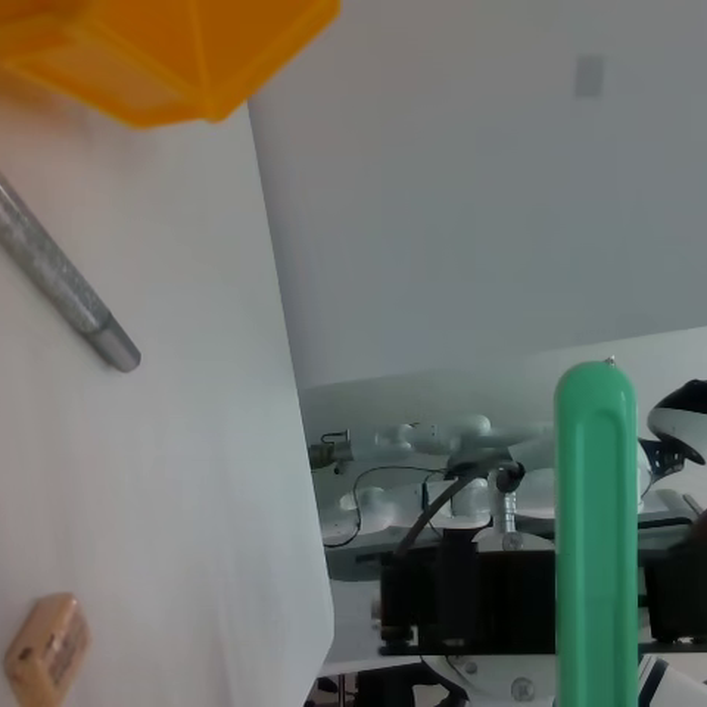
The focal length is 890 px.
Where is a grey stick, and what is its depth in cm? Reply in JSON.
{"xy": [44, 268], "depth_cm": 32.6}
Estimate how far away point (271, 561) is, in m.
0.57
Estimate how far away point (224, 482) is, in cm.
50.7
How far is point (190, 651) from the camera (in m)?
0.42
